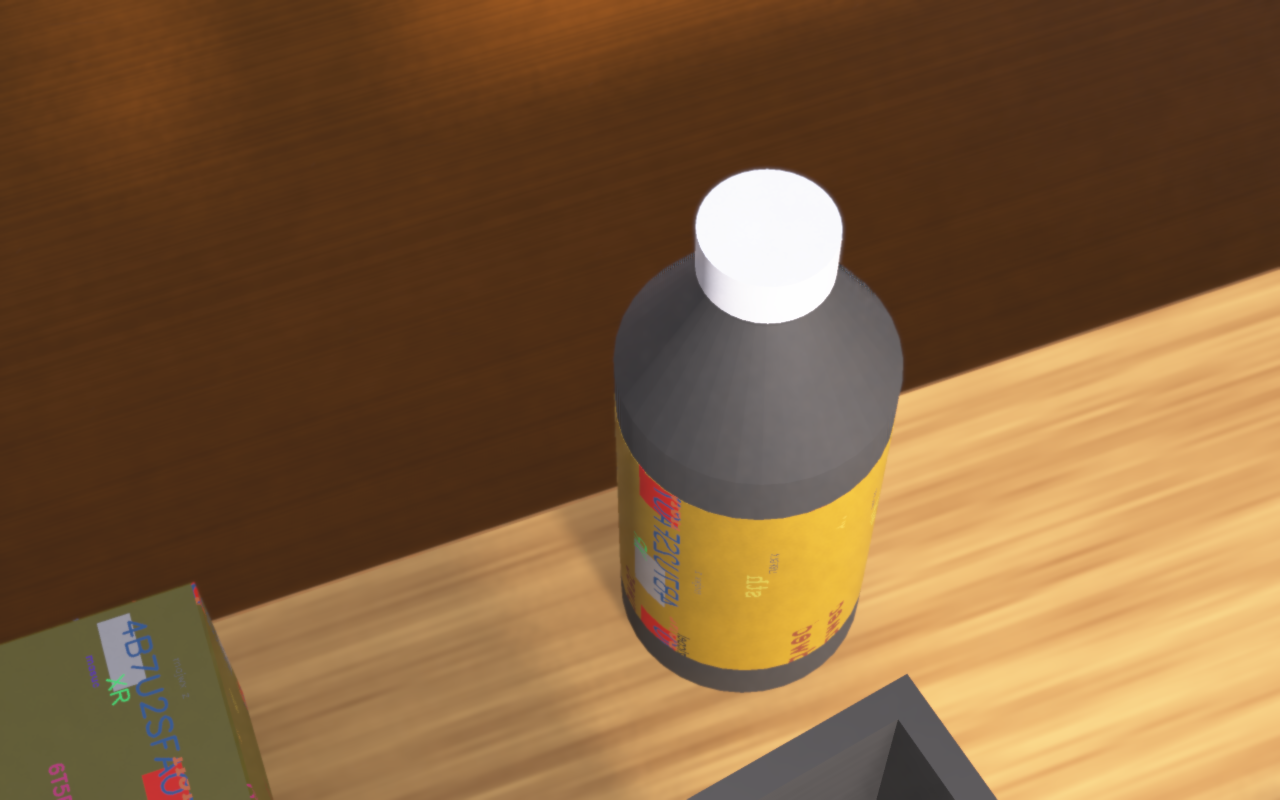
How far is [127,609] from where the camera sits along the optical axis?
46.8cm

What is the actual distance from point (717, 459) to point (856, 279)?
5.5cm

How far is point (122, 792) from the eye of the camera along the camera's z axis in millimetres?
445

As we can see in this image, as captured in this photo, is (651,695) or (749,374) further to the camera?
(651,695)

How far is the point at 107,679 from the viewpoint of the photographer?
0.459m

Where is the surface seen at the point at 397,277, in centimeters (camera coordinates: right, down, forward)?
(-11.8, -6.0, 96.5)

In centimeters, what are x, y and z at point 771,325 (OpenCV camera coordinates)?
(2.8, -1.6, 41.5)

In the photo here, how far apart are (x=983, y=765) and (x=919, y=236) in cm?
62.4

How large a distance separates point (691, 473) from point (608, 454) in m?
0.749

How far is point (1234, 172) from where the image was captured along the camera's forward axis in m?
1.179

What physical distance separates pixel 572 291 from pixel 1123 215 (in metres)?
0.356

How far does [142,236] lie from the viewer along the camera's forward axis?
87.2 centimetres

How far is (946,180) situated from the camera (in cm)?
107.2

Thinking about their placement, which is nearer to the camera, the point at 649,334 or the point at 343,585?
the point at 649,334

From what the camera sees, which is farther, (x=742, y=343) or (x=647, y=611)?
(x=647, y=611)

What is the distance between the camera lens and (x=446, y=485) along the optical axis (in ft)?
3.755

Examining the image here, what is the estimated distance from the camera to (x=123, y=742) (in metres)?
0.451
